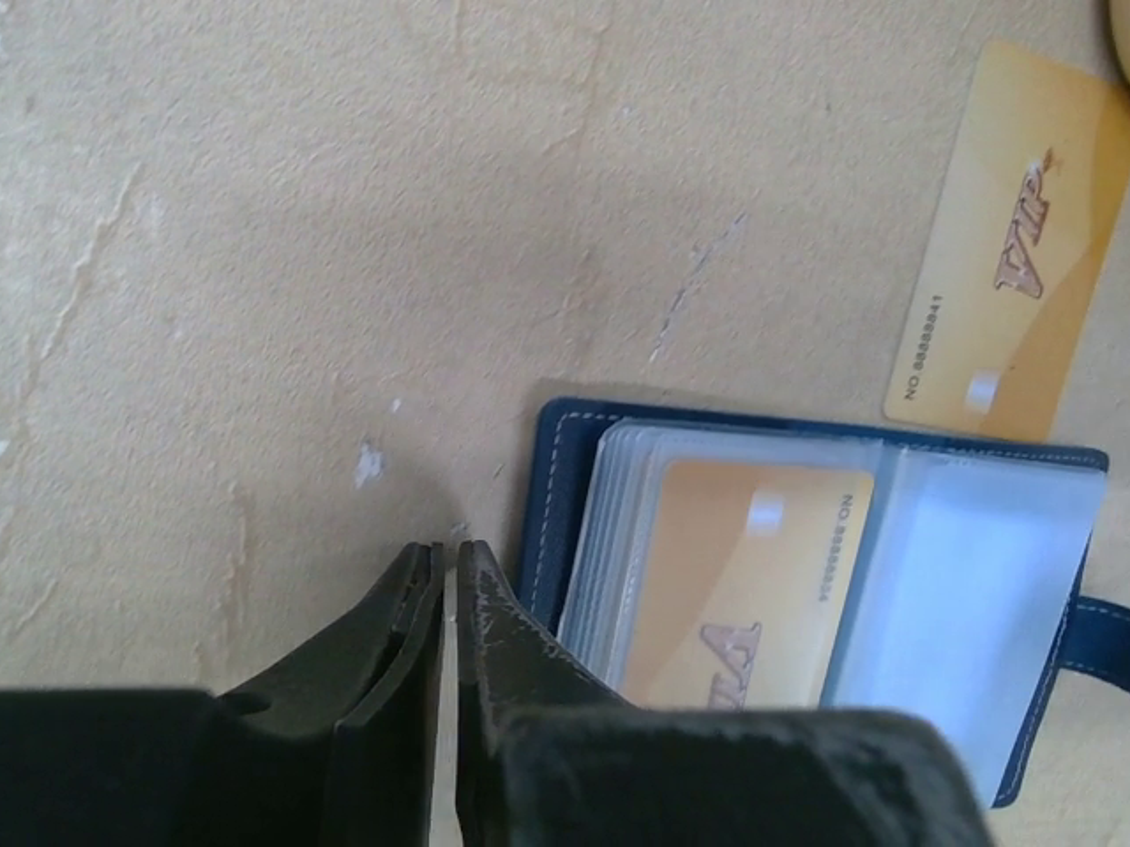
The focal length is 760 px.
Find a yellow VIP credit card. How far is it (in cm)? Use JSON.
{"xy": [1053, 124], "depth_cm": 17.3}
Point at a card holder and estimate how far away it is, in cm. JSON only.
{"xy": [1114, 644], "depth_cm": 19.0}
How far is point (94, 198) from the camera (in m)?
0.12
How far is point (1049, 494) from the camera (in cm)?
17.5
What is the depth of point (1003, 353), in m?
0.18
